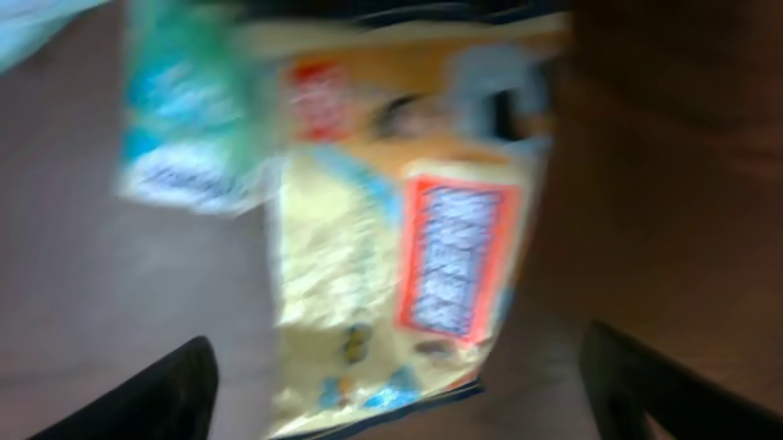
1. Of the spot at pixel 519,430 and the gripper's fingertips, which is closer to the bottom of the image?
the spot at pixel 519,430
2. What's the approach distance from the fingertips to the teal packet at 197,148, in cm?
approximately 6.3 cm
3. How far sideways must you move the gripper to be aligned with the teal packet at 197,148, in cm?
6.6 cm to the left
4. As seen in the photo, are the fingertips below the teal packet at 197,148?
yes
